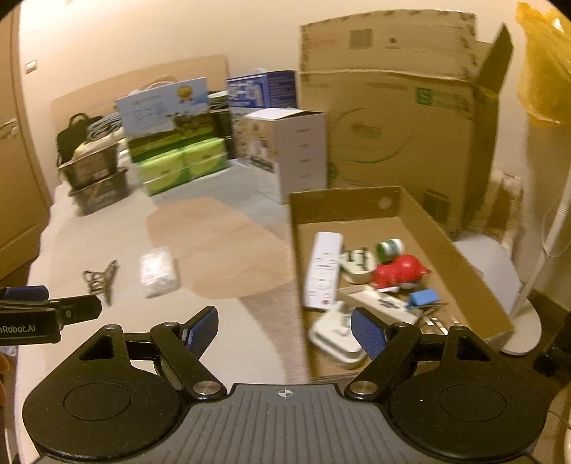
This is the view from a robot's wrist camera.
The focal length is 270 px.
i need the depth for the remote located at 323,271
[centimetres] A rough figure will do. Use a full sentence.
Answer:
Along the camera's viewing axis, the remote located at 323,271 is 35 centimetres out.
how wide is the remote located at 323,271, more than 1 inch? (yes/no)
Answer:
yes
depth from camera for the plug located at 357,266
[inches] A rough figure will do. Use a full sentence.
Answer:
In this image, the depth of the plug located at 357,266 is roughly 14 inches.
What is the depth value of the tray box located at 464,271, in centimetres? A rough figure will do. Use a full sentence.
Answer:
The z-distance from the camera to the tray box located at 464,271 is 28 centimetres.
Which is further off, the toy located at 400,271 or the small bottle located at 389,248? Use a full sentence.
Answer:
Between the toy located at 400,271 and the small bottle located at 389,248, the object deeper in the scene is the small bottle.
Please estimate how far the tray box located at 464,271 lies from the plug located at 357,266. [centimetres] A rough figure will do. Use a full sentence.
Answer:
The distance of the tray box located at 464,271 from the plug located at 357,266 is about 15 centimetres.
